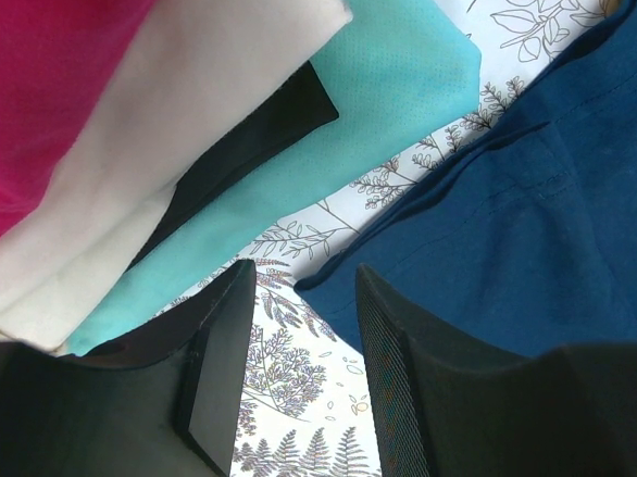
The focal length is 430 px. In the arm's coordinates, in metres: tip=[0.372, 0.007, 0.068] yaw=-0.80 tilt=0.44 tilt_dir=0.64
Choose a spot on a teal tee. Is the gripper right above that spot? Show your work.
Teal tee: at (336, 140)
Spot straight below the gripper: (296, 211)
Gap right in the picture ≈ 0.014 m
Gap up in the picture ≈ 0.039 m
Picture right, in the arm's axes = (cos(yaw), sin(yaw)) = (cos(-0.80), sin(-0.80)) = (0.697, -0.717)
Picture up, in the arm's axes = (-sin(yaw), cos(yaw)) = (0.717, 0.697)
Move = gap right · picture right + gap up · picture up = 0.014 · (0.697, -0.717) + 0.039 · (0.717, 0.697) = (0.038, 0.017) m
Goal = tip + move = (0.372, 0.007) + (0.038, 0.017) = (0.410, 0.024) m
Length of the move = √(0.038² + 0.017²) = 0.042 m
Lined up (within 0.02 m)? 0.042 ≥ 0.02, so no
